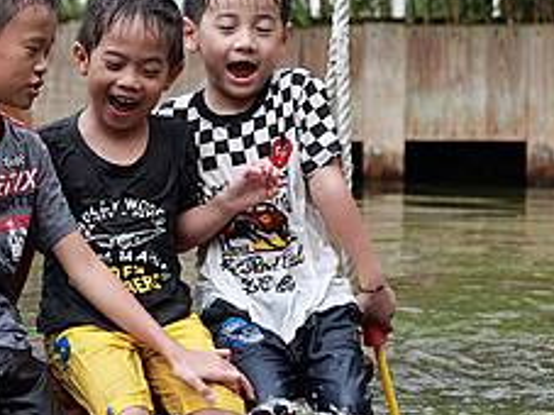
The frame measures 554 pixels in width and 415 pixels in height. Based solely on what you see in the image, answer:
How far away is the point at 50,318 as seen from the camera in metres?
4.89

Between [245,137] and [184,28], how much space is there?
0.83 feet

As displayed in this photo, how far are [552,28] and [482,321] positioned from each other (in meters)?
5.06

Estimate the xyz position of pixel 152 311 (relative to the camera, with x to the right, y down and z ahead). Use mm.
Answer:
(-249, 207, 4857)

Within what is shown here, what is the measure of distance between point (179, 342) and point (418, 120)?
844 cm

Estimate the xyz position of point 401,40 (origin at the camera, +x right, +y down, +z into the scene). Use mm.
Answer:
(666, -895, 13127)

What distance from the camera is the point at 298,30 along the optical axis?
1340cm

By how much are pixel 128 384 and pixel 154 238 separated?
0.31 metres

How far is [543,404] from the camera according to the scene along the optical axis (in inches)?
259

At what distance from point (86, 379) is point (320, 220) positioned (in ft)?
1.96

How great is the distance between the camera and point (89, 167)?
191 inches

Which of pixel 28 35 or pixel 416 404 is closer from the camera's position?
pixel 28 35

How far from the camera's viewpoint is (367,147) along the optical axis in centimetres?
1326

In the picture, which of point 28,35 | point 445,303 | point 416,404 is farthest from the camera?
point 445,303

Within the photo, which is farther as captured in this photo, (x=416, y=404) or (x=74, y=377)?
(x=416, y=404)

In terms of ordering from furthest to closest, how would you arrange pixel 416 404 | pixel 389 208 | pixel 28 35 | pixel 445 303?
pixel 389 208
pixel 445 303
pixel 416 404
pixel 28 35

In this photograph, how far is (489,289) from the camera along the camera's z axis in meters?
8.96

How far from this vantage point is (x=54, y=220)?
4695 mm

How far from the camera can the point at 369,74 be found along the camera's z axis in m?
13.2

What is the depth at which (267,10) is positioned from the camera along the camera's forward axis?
4876 mm

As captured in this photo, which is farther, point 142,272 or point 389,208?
point 389,208

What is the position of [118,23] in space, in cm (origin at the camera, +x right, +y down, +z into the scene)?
(-31, -36, 475)

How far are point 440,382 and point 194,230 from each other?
7.32 feet
